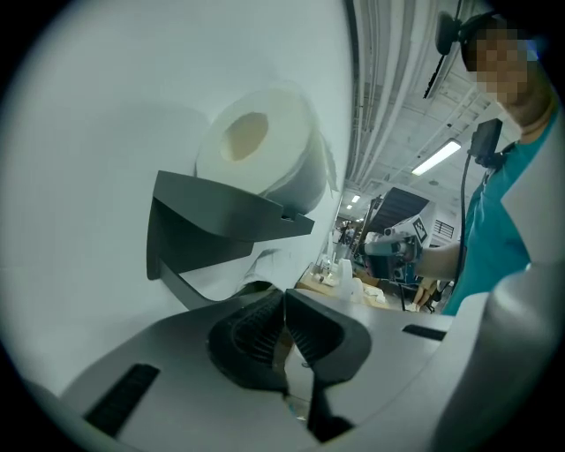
Operator: For this photo, is the spot at <365, 228> or the spot at <371, 146> closer to the camera? Answer in a sentence.
Robot: Of the spot at <365, 228> and the spot at <371, 146>, nearest the camera position is the spot at <371, 146>.
Operator: Taking depth into account, what's the distance between the spot at <176, 188> and the spot at <291, 242>? Answer in a sentence.
Robot: Measured in 3D, the distance from the spot at <176, 188> to the spot at <291, 242> is 428 mm.
Operator: Do you have the full white toilet paper roll in sight? Reply YES or NO.
Robot: YES
